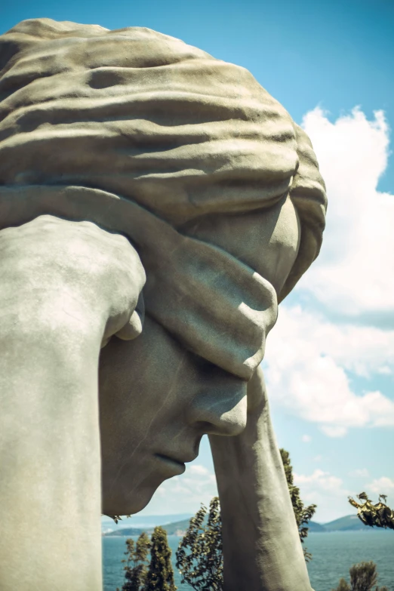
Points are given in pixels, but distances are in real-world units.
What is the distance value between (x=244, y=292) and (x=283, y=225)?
45cm

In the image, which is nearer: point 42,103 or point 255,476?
point 42,103

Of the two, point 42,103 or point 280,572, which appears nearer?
point 42,103

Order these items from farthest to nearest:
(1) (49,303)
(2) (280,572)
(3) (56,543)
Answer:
(2) (280,572)
(1) (49,303)
(3) (56,543)

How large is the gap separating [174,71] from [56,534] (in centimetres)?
223

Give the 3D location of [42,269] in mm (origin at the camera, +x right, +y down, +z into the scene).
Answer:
(-530, -91, 2248)

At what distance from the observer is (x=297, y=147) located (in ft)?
11.6

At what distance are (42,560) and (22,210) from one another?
1702mm

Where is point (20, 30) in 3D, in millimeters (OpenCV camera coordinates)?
(-957, -1433, 3537)

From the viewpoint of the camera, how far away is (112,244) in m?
2.73

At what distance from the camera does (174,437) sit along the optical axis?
129 inches

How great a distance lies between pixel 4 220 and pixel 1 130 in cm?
46

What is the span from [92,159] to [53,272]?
3.00 ft

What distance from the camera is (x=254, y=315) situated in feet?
10.3

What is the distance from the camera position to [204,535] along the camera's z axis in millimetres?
13320

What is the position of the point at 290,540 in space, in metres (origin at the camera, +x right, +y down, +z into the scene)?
(0.57, 1.48, 3.95)

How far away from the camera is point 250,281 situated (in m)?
3.17

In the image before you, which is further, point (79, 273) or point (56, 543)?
point (79, 273)

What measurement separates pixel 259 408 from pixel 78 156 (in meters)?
1.95

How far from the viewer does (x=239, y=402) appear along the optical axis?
326cm

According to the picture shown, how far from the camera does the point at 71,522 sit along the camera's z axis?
184 cm

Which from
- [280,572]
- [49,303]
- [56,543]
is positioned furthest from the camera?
[280,572]

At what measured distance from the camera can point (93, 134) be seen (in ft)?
9.69
